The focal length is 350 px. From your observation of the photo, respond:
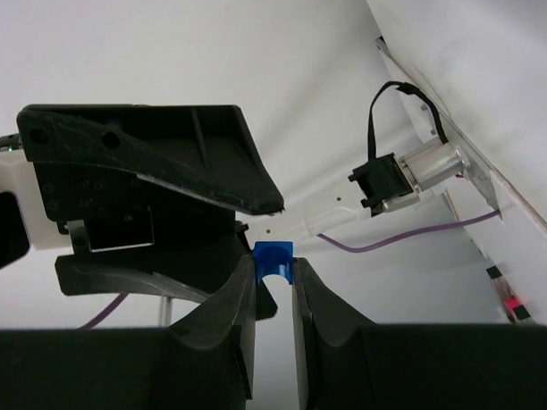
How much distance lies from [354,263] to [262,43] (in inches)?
31.21

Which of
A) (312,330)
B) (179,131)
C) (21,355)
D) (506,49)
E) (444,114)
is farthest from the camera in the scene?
(444,114)

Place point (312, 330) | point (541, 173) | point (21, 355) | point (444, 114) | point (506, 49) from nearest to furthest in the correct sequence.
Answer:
point (21, 355) < point (312, 330) < point (506, 49) < point (541, 173) < point (444, 114)

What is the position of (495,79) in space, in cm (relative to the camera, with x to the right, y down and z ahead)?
(18.2, -10.3, 28.1)

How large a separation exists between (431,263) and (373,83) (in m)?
0.757

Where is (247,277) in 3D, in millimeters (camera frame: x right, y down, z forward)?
(-8, 23, 111)

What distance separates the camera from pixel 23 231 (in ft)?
0.642

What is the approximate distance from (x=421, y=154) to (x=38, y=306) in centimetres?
127.9

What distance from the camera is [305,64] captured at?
2.488 feet

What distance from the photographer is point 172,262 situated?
189 millimetres

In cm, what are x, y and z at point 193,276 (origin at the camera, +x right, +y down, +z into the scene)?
(-4.1, 3.6, 17.9)

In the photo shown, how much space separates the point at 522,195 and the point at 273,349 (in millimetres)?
1196

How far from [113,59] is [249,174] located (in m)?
0.694

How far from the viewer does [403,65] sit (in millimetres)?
615

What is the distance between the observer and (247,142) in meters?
0.172

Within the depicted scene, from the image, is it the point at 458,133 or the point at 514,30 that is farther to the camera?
the point at 458,133

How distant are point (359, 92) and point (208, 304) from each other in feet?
2.683

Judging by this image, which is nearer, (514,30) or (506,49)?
(514,30)

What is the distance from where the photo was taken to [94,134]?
0.156 meters

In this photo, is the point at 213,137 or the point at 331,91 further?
the point at 331,91

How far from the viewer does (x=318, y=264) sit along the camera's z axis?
1.201 meters

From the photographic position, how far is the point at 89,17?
2.133 feet

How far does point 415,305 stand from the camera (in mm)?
1422
